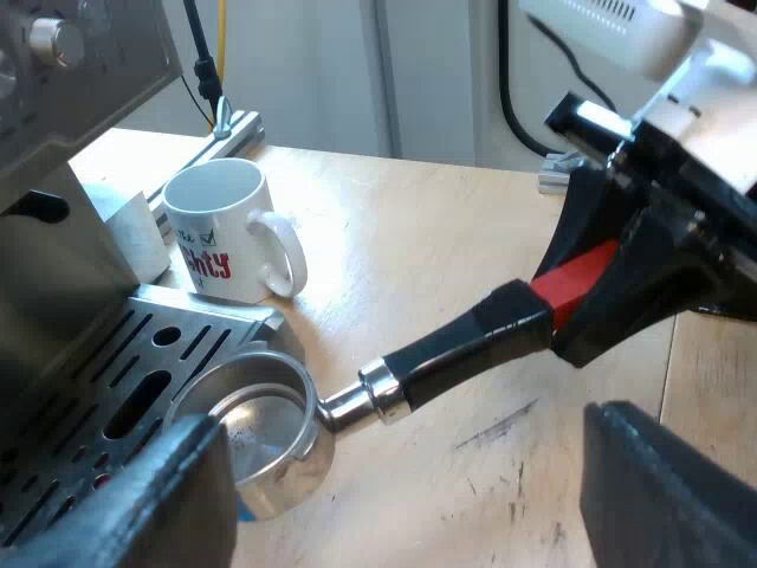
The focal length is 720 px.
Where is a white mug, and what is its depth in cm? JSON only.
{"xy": [243, 253], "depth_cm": 55.8}
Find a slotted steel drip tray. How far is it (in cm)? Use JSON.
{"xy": [79, 425], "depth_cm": 43.2}
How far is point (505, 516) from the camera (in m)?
0.419
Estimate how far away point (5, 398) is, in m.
0.443
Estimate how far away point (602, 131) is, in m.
0.327
